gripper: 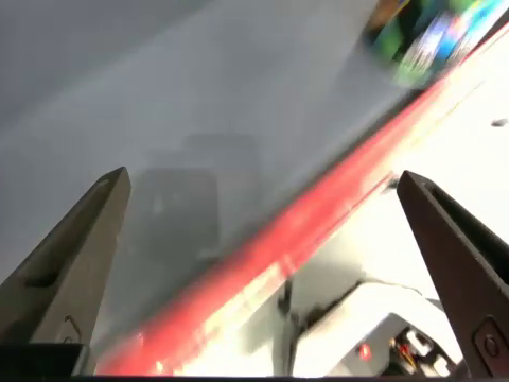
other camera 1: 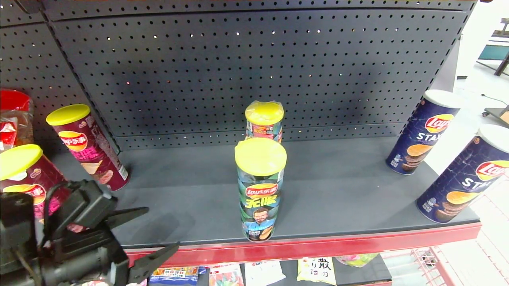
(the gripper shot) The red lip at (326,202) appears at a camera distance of 0.213 m.
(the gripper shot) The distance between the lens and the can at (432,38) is 0.205 m.
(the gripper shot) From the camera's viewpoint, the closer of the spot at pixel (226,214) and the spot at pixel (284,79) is the spot at pixel (226,214).
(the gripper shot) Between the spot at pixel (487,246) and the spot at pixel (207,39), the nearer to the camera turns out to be the spot at pixel (487,246).
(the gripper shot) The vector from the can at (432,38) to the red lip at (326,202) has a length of 0.112 m.
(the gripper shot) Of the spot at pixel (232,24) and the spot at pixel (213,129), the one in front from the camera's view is the spot at pixel (213,129).
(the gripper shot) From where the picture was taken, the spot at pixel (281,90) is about 0.229 m away.
